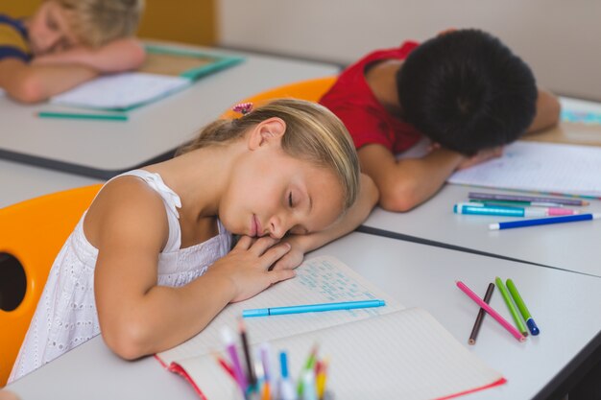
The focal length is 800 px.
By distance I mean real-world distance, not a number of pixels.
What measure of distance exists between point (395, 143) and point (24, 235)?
905mm

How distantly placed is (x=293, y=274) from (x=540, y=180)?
2.20 feet

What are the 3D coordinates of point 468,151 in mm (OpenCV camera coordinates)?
(366, -106, 1729)

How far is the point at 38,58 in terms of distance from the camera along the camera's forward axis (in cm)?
250

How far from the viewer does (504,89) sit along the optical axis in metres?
1.66

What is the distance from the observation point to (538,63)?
3.37 metres

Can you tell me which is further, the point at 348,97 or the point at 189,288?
the point at 348,97

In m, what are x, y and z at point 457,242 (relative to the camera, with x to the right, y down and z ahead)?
(0.28, 0.07, 1.41)

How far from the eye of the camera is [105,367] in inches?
39.4

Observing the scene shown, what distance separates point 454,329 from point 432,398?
0.19 meters

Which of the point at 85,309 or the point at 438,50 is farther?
the point at 438,50

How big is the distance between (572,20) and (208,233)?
2.39 meters

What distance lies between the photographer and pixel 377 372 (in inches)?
38.2

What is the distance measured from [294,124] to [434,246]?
33 cm

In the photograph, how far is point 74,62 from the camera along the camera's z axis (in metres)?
2.46

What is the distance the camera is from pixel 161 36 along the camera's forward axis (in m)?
4.10

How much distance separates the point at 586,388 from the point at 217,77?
1.48 m

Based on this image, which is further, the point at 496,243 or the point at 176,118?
the point at 176,118

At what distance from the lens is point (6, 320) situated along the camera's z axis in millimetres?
1246

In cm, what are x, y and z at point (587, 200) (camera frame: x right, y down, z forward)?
(58, 0, 160)

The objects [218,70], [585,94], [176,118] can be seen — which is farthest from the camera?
[585,94]

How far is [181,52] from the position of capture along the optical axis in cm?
272

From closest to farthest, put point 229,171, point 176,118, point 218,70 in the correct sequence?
point 229,171 → point 176,118 → point 218,70
